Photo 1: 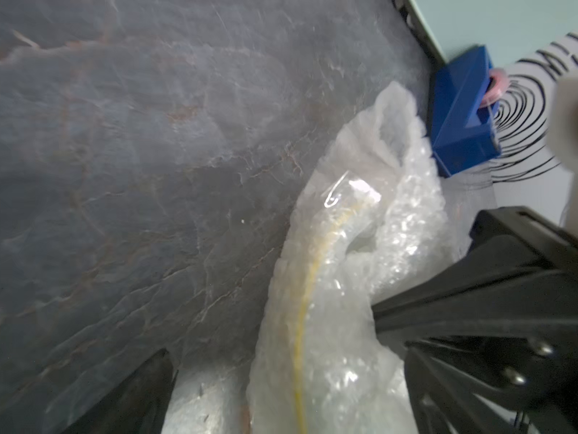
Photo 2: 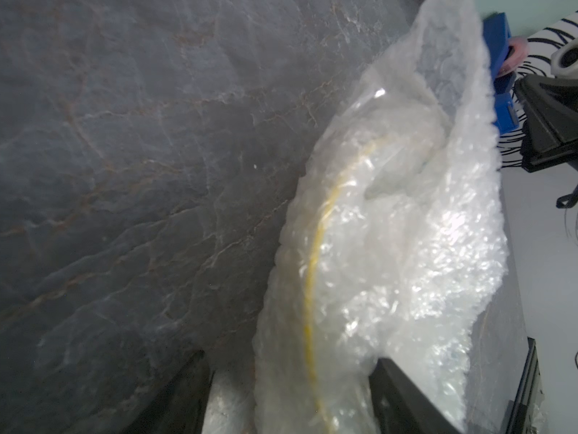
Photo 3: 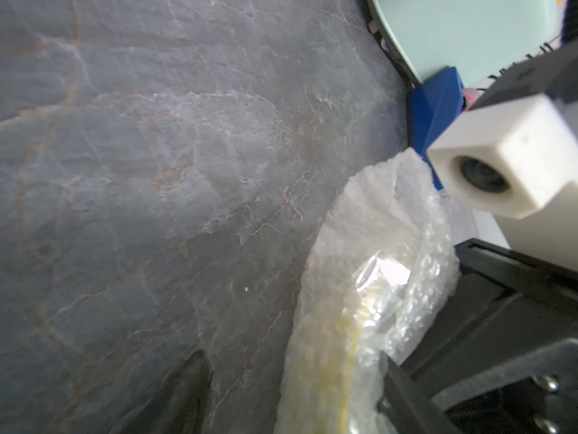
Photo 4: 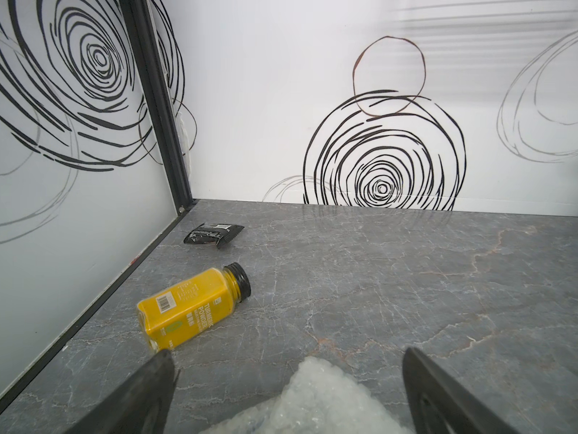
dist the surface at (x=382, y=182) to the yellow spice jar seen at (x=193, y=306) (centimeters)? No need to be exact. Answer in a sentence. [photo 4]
They're about 39 cm apart.
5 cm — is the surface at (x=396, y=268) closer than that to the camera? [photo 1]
no
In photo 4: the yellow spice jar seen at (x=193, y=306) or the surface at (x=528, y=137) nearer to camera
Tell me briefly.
Going with the yellow spice jar seen at (x=193, y=306).
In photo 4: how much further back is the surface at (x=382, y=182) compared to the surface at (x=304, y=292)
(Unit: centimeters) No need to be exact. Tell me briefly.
Looks like 18 cm.
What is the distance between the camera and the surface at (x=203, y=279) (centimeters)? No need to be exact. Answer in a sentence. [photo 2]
The depth is 10 cm.
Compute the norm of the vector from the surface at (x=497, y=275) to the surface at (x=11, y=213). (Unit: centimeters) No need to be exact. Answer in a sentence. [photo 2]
I'd say 17 cm.
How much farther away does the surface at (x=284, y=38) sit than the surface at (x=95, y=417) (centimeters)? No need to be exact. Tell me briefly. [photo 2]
7 cm farther.
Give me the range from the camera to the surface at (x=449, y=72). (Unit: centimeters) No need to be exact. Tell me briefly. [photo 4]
Looks like 38 cm.
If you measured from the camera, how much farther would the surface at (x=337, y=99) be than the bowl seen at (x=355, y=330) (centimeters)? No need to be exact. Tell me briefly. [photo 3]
13 cm behind.
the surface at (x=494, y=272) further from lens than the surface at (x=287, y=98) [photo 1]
no
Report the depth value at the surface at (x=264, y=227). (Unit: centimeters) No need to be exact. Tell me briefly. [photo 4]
Estimated at 41 cm.
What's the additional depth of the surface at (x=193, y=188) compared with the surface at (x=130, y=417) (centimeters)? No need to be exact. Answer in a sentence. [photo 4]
It's 46 cm deeper.
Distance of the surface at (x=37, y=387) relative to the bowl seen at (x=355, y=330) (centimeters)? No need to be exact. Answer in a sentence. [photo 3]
I get 9 cm.
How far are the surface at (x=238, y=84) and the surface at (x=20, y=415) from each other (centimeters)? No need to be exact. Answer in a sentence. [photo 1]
They're about 16 cm apart.
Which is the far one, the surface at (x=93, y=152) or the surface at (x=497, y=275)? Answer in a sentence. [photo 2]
The surface at (x=497, y=275) is further away.
